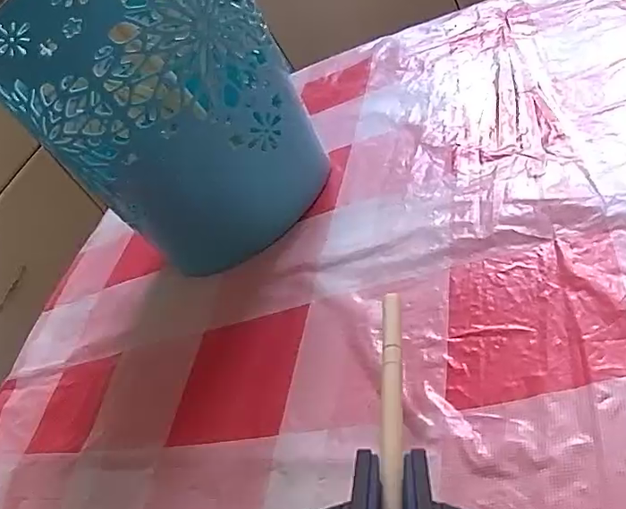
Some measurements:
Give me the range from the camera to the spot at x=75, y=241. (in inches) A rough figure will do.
Roughly 58 inches.
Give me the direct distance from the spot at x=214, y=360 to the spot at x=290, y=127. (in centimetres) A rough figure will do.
Roughly 11 centimetres.
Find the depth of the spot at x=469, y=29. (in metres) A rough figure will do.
Roughly 0.32 metres.
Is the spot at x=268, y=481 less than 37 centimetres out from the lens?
Yep.
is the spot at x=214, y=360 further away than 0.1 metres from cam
Yep.
